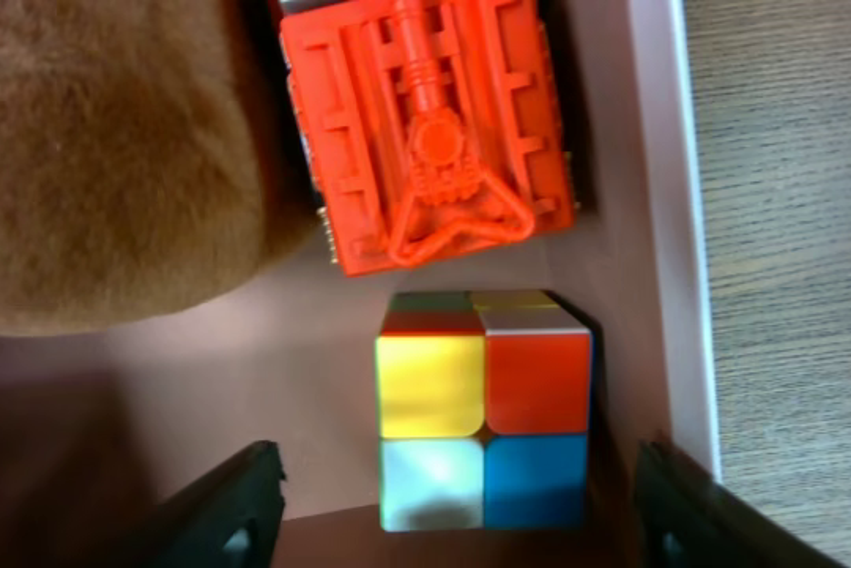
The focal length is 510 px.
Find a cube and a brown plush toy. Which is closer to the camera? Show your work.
Cube: pixel (483, 352), depth ≈ 11.3 cm
Brown plush toy: pixel (133, 199), depth ≈ 8.8 cm
Depths: 8.8 < 11.3
Answer: brown plush toy
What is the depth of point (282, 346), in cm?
16.3
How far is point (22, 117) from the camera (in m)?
0.077
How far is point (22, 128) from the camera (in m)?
0.078
